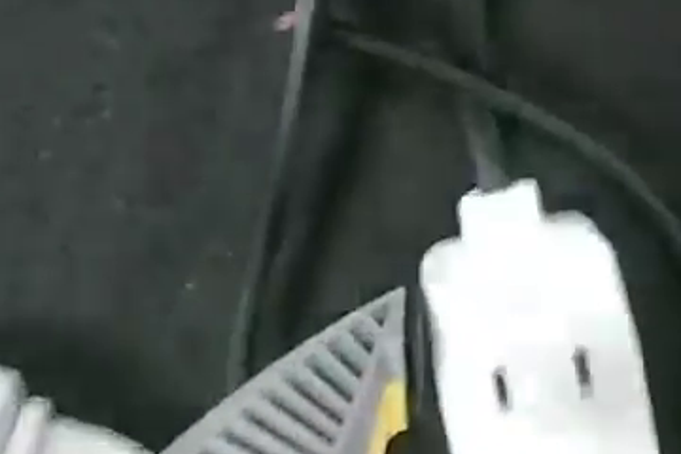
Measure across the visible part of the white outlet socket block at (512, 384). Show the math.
Real span ≈ 3.0 cm
Opposite edges: (438, 400), (640, 357)
Span in pixels = √((640 - 438)² + (400 - 357)²) = 207 px
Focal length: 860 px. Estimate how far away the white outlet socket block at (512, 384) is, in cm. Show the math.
Depth = focal length × real span / span in pixels = 860 × 3.0 / 207 = 12.5 cm
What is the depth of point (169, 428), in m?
0.135
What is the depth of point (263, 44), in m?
0.120
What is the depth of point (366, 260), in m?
0.130
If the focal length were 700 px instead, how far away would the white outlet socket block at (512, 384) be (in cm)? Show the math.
Depth = focal length × real span / span in pixels = 700 × 3.0 / 207 = 10.1 cm
